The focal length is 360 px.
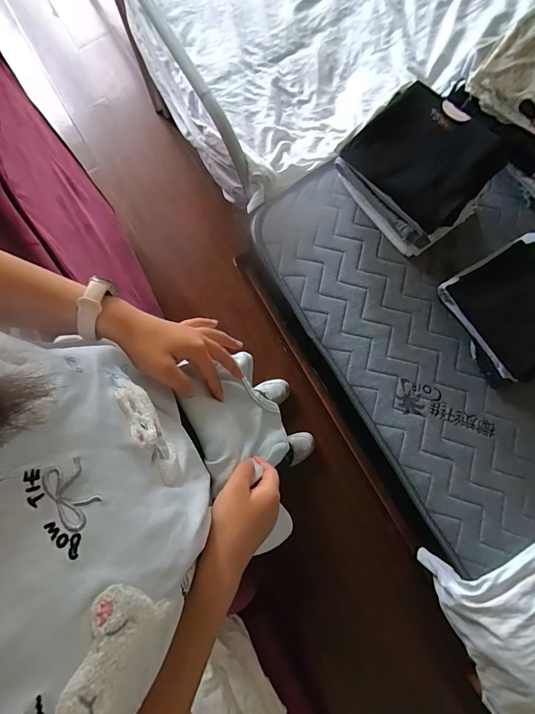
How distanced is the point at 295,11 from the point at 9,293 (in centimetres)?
115.9

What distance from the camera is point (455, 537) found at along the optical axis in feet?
2.29

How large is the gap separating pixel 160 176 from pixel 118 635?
68.66 inches

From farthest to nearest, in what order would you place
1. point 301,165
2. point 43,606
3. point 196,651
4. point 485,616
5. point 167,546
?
point 301,165 → point 485,616 → point 196,651 → point 167,546 → point 43,606

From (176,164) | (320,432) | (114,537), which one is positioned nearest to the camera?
(114,537)

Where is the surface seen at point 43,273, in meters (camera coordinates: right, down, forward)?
(-0.205, -0.076, 0.327)

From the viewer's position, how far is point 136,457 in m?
0.23

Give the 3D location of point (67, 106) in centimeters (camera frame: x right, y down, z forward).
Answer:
(-94.0, -117.7, 168.9)

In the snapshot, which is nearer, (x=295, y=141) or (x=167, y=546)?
(x=167, y=546)

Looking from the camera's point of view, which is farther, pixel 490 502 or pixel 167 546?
pixel 490 502

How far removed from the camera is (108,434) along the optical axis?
211 mm

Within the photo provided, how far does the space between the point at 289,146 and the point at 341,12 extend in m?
0.45

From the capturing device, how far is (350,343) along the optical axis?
0.78 m

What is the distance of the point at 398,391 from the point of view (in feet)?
2.48

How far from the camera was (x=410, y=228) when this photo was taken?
710mm

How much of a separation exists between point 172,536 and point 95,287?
0.23 meters

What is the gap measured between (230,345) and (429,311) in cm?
52.7

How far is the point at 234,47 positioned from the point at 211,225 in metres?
0.59

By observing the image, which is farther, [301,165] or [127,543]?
[301,165]

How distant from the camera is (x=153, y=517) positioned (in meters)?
0.22

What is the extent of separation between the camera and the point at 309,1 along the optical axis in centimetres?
99.8

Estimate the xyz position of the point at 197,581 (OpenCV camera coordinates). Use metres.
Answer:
(-0.058, 0.183, 0.294)

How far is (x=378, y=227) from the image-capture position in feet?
2.69
